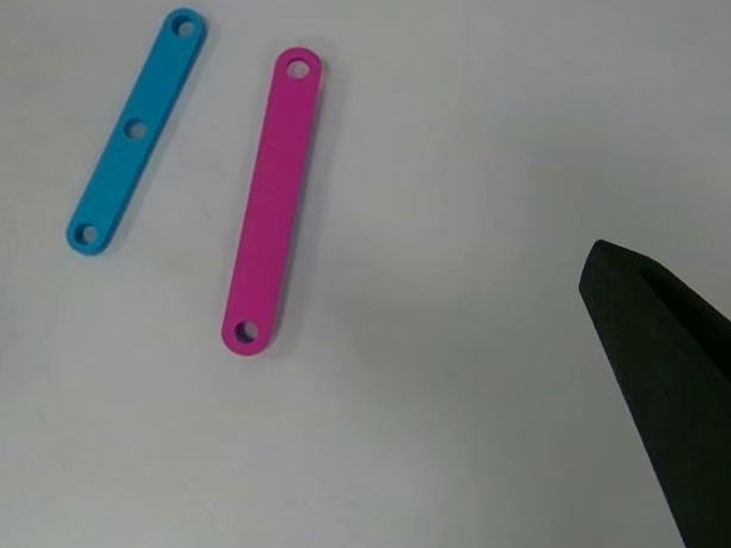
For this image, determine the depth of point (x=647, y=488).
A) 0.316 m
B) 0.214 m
A
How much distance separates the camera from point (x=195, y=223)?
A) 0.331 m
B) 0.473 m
A
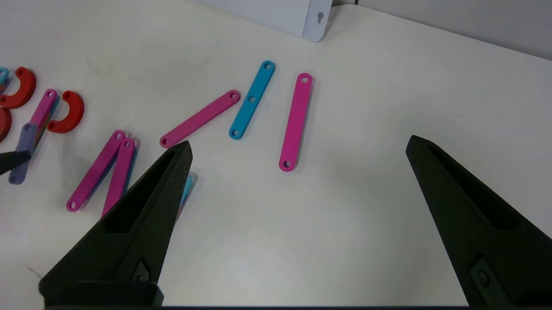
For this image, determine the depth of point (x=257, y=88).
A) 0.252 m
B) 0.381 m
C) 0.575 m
B
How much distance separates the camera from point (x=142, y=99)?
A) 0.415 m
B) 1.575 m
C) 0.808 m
A
